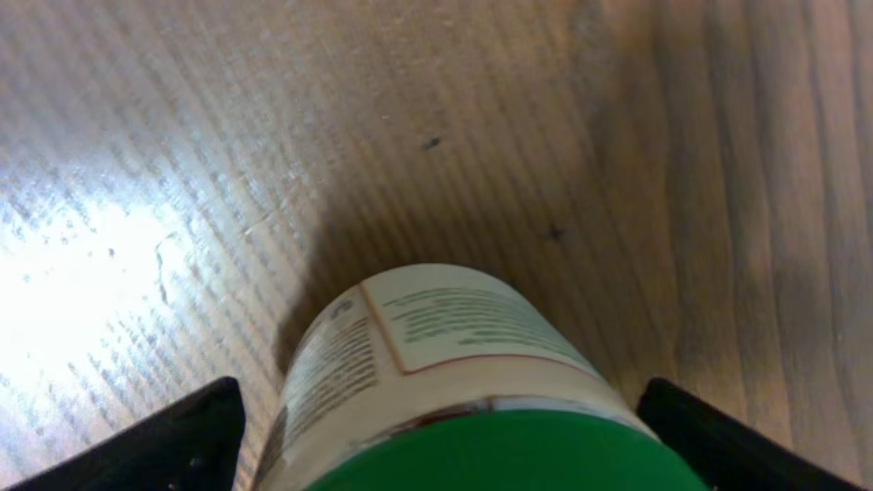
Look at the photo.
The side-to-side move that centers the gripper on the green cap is 0.4 inches to the right.
